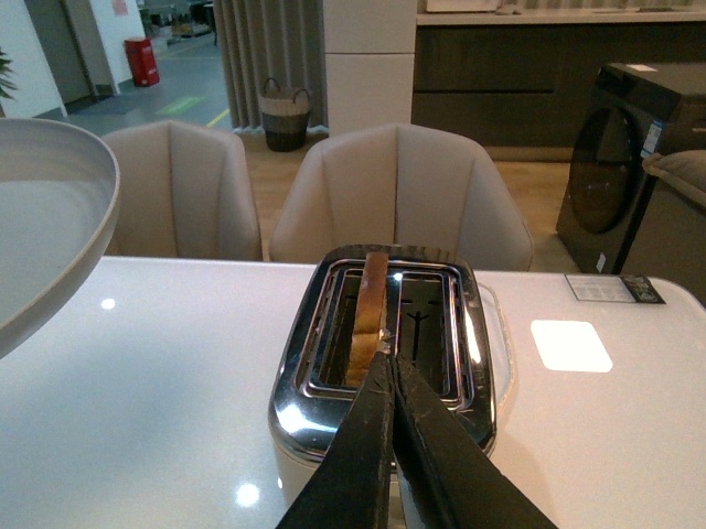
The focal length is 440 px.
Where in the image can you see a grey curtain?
[271,43]

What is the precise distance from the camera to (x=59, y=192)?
0.244 meters

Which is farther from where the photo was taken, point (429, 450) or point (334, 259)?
point (334, 259)

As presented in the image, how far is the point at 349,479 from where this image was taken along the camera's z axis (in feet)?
0.209

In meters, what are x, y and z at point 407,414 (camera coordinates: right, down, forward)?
(0.010, 0.026, 0.079)

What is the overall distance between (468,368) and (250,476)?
271 millimetres

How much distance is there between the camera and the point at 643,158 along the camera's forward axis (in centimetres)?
160.6

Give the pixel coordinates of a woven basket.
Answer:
[286,114]

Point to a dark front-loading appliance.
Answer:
(624, 165)

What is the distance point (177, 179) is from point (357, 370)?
2.643 ft

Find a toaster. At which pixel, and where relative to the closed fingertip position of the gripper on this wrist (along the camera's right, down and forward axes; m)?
(473, 363), offset (0.079, 0.045, 0.215)

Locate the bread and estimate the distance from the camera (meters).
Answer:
(370, 297), 0.332 meters

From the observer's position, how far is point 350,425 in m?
0.075

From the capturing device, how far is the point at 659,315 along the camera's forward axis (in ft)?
2.160

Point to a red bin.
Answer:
[142, 62]

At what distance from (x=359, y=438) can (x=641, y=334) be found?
27.28 inches

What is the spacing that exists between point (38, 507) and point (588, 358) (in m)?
0.653

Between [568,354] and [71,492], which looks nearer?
[71,492]

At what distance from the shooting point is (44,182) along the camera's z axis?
0.818 feet

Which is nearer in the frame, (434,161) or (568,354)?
(568,354)

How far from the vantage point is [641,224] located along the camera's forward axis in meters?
1.650

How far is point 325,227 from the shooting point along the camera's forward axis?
88.3cm

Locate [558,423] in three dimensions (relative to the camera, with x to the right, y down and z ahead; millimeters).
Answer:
(236, 177, 500)
